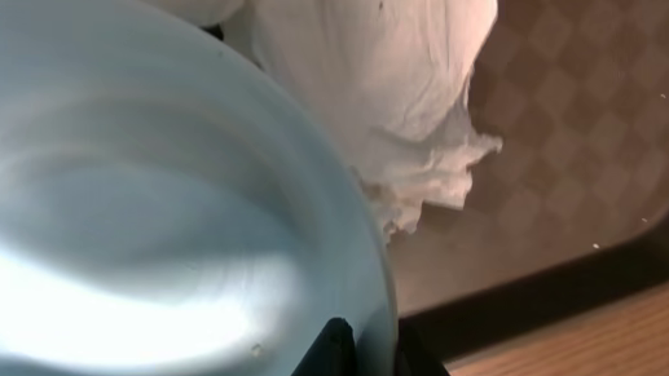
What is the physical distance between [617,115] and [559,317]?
6.8cm

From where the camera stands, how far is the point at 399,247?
5.02 inches

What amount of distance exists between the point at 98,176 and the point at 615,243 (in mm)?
160

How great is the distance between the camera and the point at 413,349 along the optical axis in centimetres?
7.4

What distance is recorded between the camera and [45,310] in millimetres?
108

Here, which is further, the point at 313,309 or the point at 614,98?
the point at 614,98

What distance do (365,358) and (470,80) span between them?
79 millimetres

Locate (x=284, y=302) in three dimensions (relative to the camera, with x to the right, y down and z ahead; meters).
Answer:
(-0.013, 0.029, 0.108)

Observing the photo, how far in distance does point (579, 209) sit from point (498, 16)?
0.069 metres

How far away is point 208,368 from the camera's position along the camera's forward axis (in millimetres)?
113

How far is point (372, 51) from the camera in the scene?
0.347 feet

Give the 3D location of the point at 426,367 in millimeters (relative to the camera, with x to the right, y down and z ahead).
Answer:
(15, 29, 67)

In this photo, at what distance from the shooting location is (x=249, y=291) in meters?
0.109

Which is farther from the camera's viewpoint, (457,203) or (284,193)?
(457,203)

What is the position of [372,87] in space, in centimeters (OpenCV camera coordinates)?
(1.0, -2.6, 10.7)

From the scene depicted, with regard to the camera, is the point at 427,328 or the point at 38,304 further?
the point at 427,328

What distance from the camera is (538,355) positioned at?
0.149 metres

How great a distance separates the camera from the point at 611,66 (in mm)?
125

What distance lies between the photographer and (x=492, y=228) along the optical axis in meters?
0.131

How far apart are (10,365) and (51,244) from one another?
0.034 meters
